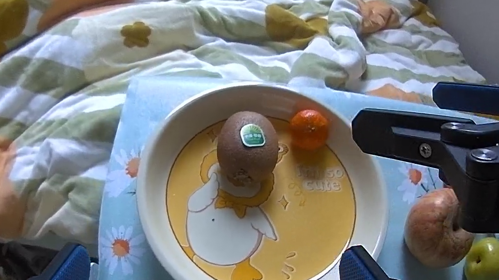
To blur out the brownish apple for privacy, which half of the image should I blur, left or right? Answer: right
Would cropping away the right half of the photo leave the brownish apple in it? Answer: no
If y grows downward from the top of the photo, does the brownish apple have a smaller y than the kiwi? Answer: no
